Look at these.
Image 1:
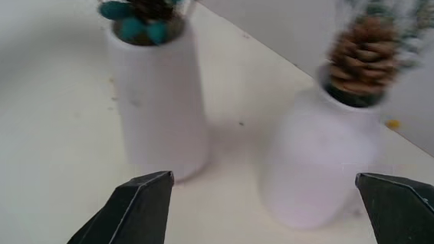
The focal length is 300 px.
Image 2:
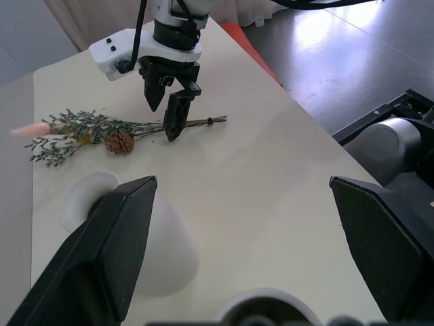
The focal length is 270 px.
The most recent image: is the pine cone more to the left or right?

Left

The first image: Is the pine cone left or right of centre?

Right

